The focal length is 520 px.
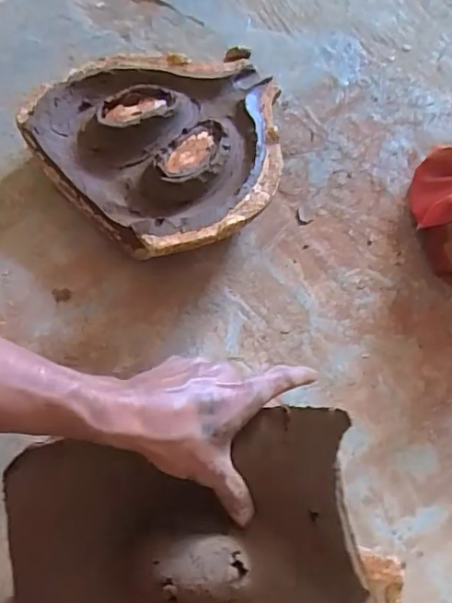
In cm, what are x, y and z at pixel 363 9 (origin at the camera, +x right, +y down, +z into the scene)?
(18.5, -39.4, 70.6)

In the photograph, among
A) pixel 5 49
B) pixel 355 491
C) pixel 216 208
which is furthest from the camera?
pixel 5 49

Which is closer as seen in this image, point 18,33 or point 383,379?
point 383,379

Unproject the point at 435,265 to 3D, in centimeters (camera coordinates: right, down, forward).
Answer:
(21.9, -3.7, 54.6)

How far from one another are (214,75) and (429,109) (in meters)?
0.26

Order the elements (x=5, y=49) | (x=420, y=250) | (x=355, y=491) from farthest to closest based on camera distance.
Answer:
(x=5, y=49) > (x=420, y=250) > (x=355, y=491)

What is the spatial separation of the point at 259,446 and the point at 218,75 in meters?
0.43

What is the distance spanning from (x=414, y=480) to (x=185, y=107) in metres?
0.44

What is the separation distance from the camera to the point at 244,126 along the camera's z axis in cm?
58.0

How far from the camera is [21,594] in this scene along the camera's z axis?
378mm

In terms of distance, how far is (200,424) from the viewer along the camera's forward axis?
0.36 meters

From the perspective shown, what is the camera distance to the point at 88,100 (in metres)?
0.59

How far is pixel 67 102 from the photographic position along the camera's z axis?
1.914 feet

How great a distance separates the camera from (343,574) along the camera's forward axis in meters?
0.37

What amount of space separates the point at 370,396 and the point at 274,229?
0.666 feet

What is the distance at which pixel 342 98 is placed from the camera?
64.6cm

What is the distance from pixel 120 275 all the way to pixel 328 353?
0.744 feet

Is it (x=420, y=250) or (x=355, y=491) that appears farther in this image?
(x=420, y=250)

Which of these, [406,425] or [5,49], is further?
[5,49]

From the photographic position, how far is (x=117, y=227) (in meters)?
0.52

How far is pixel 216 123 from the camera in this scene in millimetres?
556

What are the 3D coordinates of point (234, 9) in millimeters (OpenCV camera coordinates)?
(12, -407, 730)
